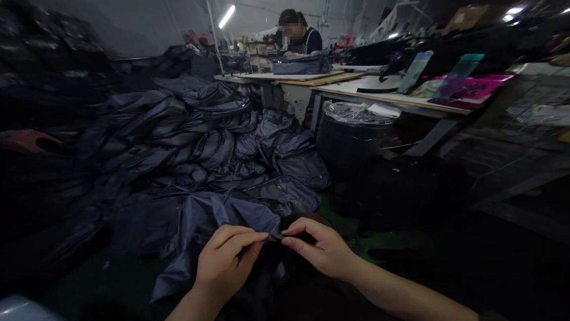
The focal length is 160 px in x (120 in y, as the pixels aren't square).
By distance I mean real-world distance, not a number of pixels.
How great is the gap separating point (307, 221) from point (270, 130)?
1066mm

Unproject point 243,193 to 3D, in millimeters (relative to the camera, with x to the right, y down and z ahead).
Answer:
(-132, 141, 486)

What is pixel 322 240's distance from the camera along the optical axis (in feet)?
0.700

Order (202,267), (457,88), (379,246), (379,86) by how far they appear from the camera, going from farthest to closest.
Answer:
(379,86)
(379,246)
(457,88)
(202,267)

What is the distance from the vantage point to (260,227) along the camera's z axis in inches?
9.72

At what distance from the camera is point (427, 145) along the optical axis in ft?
2.689

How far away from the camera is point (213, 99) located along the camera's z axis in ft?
3.960

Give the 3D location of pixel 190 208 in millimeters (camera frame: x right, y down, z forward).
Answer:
(-213, 143, 336)

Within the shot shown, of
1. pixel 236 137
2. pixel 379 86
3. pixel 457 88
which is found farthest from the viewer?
pixel 236 137

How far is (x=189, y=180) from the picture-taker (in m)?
1.085

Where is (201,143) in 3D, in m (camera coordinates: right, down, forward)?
(-0.606, -0.160, 1.127)

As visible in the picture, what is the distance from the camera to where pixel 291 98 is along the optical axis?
1.282 m

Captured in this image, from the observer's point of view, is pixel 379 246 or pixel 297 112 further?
pixel 297 112

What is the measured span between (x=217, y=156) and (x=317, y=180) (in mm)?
750

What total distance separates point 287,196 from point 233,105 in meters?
0.980

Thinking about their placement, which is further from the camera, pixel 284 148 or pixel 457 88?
pixel 284 148

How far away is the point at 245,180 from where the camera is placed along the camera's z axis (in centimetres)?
113.9

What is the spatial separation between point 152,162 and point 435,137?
1645 mm

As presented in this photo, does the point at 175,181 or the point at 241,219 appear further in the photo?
the point at 175,181

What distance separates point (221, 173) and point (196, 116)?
0.546 meters

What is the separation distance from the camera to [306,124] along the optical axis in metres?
1.382

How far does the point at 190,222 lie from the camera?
29.4 centimetres

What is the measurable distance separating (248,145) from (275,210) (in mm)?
772
